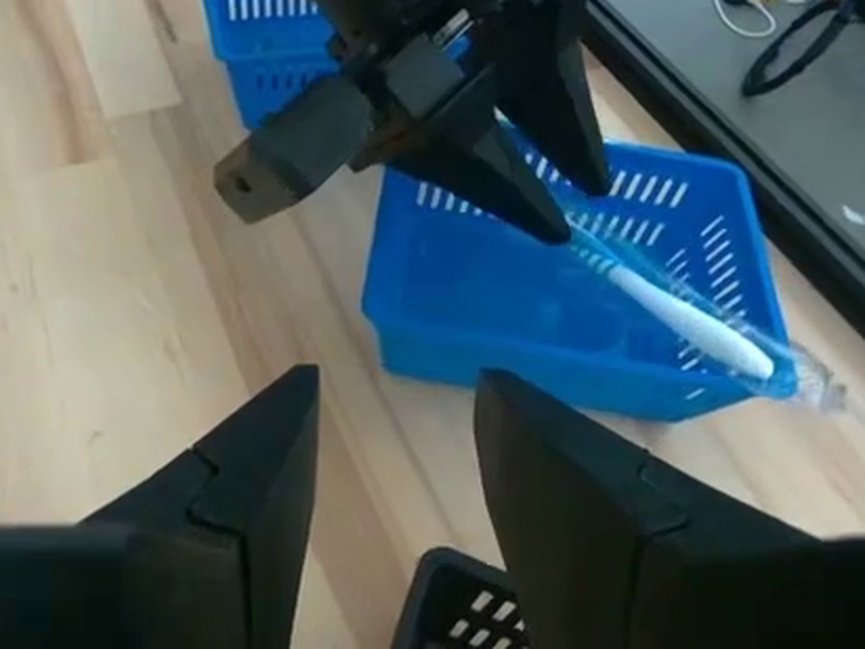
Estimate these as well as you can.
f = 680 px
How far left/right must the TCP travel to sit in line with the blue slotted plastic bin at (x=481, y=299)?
5.0cm right

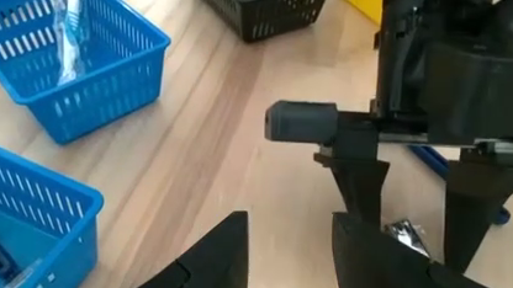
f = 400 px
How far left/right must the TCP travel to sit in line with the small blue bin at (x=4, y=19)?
22.4cm left

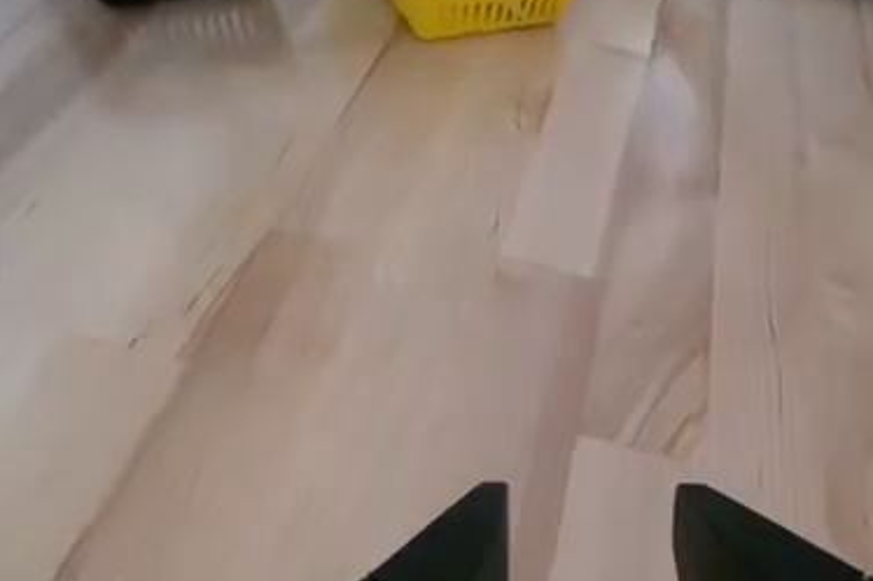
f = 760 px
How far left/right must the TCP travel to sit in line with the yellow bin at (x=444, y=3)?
5.3cm left

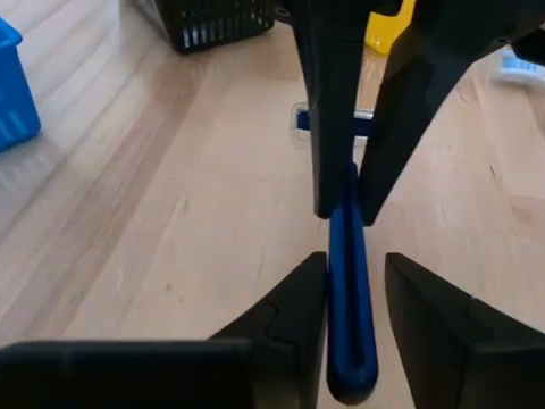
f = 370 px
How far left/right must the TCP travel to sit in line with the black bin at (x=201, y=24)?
10.0cm left

